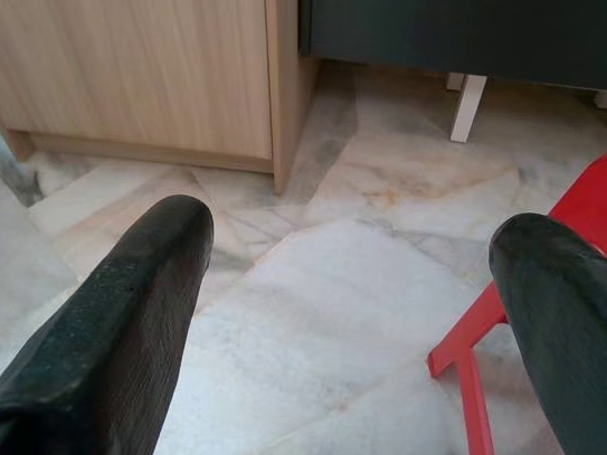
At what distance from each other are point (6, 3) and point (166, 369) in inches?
33.48

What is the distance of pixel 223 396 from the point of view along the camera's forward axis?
63.9 centimetres

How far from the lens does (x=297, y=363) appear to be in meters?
0.671

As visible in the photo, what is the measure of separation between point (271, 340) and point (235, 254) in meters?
0.181

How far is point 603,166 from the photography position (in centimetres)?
34.1

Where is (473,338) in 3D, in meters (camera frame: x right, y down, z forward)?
(0.204, 0.133, 0.543)

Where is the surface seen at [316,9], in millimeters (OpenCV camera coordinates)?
(24, -386, 790)

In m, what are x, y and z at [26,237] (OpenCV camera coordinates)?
(-0.496, 0.018, 0.829)

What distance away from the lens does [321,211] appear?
2.882ft

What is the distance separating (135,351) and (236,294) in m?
0.699

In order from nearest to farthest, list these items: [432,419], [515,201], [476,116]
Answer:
[432,419] < [515,201] < [476,116]

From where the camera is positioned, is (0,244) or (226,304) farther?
(0,244)

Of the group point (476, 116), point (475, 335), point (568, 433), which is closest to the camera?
point (568, 433)

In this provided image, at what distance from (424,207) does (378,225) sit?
0.107 meters

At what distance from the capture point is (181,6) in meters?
0.660

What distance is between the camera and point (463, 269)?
78.6cm

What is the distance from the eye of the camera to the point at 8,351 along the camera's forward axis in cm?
68.2

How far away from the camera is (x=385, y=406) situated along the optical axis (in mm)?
629

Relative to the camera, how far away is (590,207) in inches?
13.80

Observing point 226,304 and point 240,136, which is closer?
point 226,304

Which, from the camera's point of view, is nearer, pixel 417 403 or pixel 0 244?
pixel 417 403

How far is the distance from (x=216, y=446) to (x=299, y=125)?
2.068ft

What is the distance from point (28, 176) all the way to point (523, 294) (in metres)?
1.043
